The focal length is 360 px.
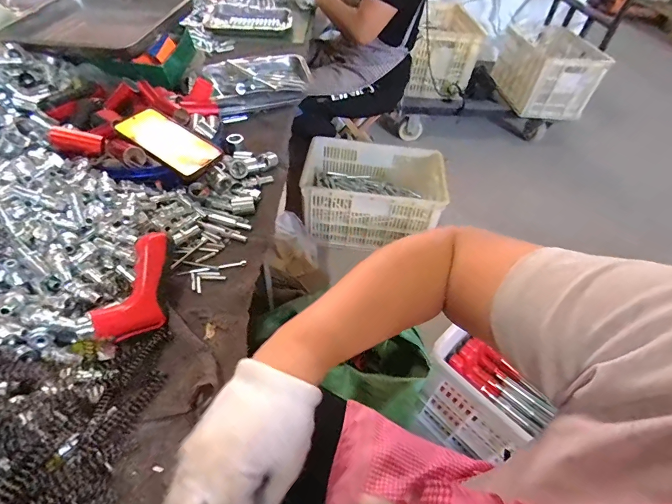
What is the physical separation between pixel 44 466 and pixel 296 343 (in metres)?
0.257

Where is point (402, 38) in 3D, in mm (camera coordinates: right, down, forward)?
(238, -762, 1299)

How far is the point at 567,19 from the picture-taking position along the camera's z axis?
1.977m

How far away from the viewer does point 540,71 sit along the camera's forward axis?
5.411 feet

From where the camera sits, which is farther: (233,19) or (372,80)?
(372,80)

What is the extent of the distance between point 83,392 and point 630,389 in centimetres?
43.3

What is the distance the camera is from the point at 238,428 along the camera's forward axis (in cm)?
20.3

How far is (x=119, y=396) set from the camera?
360 millimetres

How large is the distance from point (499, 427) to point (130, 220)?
729mm

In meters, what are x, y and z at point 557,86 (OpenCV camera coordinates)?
(1.021, -0.763, 1.682)

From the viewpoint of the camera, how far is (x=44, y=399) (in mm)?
337

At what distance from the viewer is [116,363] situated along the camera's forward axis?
382 mm

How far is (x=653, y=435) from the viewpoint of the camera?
0.556 ft

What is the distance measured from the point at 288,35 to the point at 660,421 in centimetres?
136.0

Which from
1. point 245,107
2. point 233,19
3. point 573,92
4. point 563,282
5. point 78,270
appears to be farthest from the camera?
point 573,92

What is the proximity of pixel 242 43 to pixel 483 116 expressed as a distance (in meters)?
1.337

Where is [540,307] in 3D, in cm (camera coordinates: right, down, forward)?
(13.7, 3.7, 24.4)

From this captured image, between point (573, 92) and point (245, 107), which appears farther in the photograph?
point (573, 92)

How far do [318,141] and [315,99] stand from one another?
15.4cm

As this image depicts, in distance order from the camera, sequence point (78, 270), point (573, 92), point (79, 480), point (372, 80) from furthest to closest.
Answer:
point (573, 92) > point (372, 80) > point (78, 270) > point (79, 480)

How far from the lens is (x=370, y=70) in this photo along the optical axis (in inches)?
53.23

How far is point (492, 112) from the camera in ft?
6.139

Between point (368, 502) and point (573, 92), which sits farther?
point (573, 92)
